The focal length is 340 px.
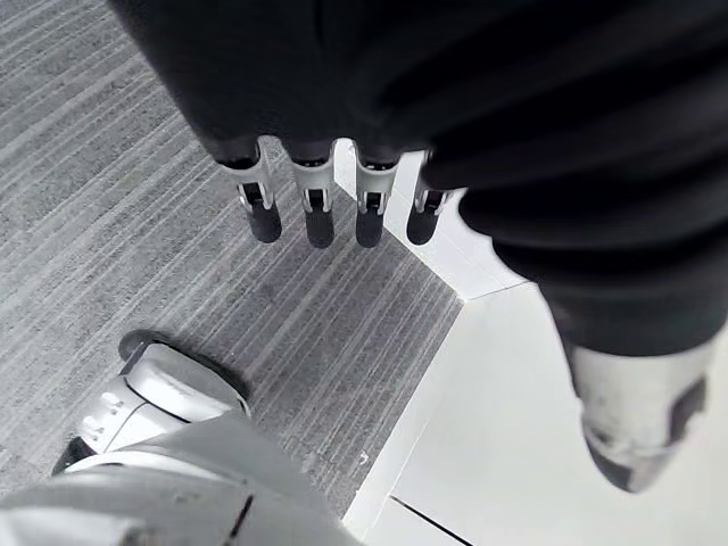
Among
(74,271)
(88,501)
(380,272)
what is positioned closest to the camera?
(88,501)

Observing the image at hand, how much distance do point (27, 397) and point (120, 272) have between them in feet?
0.626

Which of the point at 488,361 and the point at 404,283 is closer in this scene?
the point at 488,361

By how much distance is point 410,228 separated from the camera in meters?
0.159

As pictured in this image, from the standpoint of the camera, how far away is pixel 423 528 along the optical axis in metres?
0.417

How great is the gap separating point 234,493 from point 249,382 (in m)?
0.382

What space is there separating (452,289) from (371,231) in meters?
0.592

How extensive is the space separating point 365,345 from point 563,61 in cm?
60.6

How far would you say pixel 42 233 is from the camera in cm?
48.3

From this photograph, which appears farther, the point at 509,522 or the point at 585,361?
the point at 509,522

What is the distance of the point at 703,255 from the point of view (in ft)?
0.240

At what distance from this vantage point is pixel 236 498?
0.180 metres

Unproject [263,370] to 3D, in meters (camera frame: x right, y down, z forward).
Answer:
(-0.175, 0.142, 0.556)

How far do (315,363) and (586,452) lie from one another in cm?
40.3

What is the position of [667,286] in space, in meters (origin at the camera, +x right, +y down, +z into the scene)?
(0.063, 0.001, 0.074)

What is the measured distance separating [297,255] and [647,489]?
54.3cm

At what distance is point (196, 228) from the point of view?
1.854 feet

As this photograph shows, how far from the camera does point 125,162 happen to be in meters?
0.545

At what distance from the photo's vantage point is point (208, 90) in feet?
0.227

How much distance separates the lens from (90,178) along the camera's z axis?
52.1 cm

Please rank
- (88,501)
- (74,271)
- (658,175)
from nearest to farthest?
(658,175) < (88,501) < (74,271)

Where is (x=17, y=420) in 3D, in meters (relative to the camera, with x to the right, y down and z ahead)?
(-0.443, 0.173, 0.424)

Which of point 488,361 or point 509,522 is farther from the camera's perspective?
point 488,361
